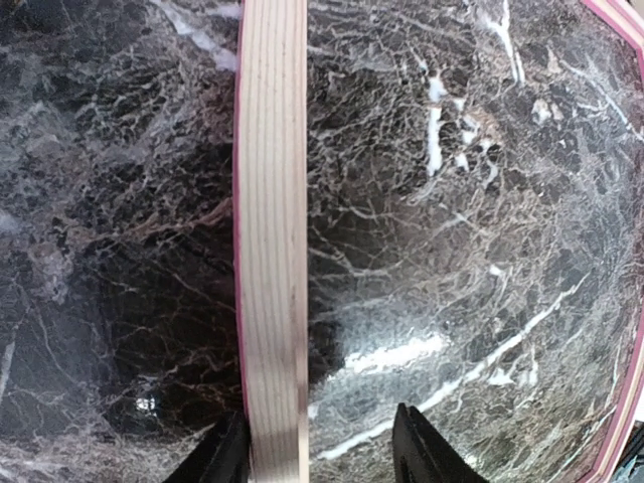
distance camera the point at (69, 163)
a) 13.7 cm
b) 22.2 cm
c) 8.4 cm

c)

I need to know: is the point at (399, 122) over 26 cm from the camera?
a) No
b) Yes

a)

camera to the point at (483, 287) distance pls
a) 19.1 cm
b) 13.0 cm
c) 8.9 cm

b)

